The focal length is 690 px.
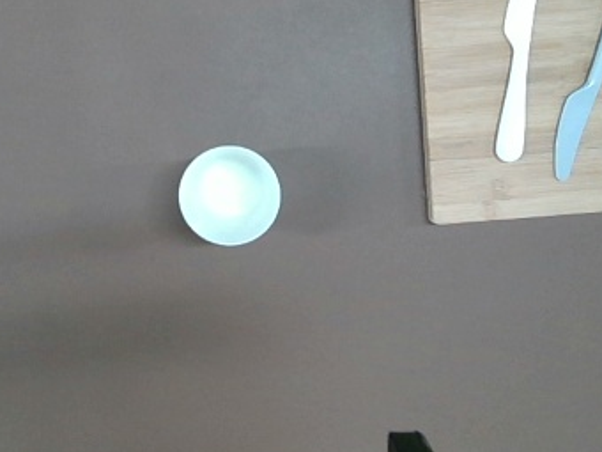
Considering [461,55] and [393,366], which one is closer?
[461,55]

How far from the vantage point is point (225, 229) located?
1.792ft

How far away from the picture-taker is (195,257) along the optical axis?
605 millimetres

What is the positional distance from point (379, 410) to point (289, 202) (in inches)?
8.07

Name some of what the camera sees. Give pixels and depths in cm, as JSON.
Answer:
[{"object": "cup", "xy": [229, 195], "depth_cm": 56.8}]

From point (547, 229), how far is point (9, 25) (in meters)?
0.502

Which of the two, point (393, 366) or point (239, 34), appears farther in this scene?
point (393, 366)

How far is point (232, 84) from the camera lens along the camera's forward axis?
0.587m

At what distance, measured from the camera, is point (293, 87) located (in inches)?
23.27

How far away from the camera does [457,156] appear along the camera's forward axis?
59.3 cm

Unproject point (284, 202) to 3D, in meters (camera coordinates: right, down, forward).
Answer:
(-0.016, -0.021, 0.604)

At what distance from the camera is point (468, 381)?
25.07 inches

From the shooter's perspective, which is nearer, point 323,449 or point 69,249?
point 69,249

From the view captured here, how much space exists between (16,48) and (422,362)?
45.3 cm

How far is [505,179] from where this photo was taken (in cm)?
59.8

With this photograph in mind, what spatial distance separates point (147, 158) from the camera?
59.0 cm

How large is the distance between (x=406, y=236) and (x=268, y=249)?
0.399 ft

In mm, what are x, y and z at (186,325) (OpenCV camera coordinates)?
(-103, 89, 612)
